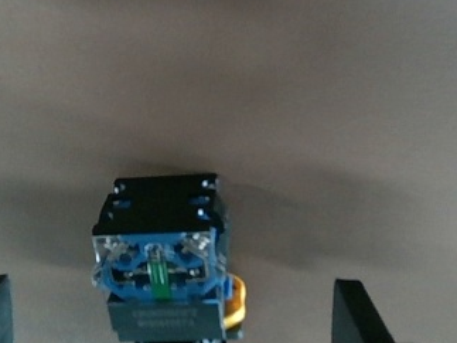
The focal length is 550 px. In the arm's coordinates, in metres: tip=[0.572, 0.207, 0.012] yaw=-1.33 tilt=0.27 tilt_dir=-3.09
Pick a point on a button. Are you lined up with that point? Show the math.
Button: at (167, 281)
Going straight down, the gripper lands at: (176, 291)
Gap right in the picture ≈ -0.002 m
Gap up in the picture ≈ 0.015 m
Picture right, in the arm's axes = (cos(yaw), sin(yaw)) = (cos(-1.33), sin(-1.33)) = (0.238, -0.971)
Picture up, in the arm's axes = (-sin(yaw), cos(yaw)) = (0.971, 0.238)
Move = gap right · picture right + gap up · picture up = -0.002 · (0.238, -0.971) + 0.015 · (0.971, 0.238) = (0.014, 0.006) m
New position = tip + move = (0.572, 0.207) + (0.014, 0.006) = (0.586, 0.213) m
Length of the move = √(0.014² + 0.006²) = 0.015 m
Lined up (within 0.02 m)? 0.015 < 0.02, so yes
